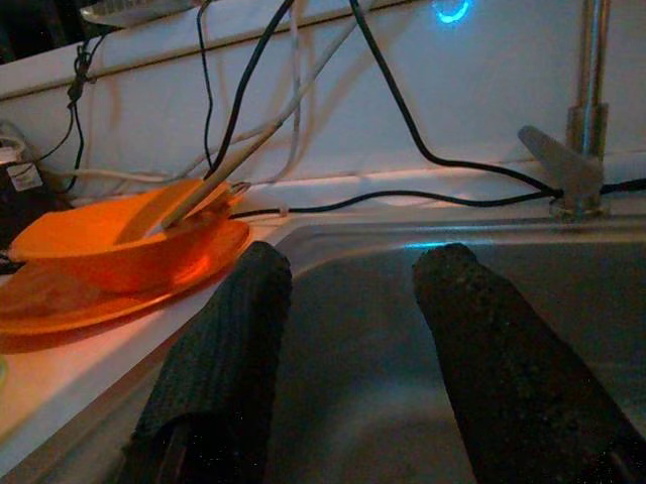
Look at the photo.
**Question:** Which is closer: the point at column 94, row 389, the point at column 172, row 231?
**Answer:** the point at column 94, row 389

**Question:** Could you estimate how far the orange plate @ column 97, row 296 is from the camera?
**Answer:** about 31.1cm

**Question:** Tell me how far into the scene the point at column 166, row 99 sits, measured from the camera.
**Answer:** about 48.5cm

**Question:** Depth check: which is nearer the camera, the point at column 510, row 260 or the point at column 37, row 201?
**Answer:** the point at column 510, row 260

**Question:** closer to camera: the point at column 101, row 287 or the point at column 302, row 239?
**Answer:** the point at column 101, row 287

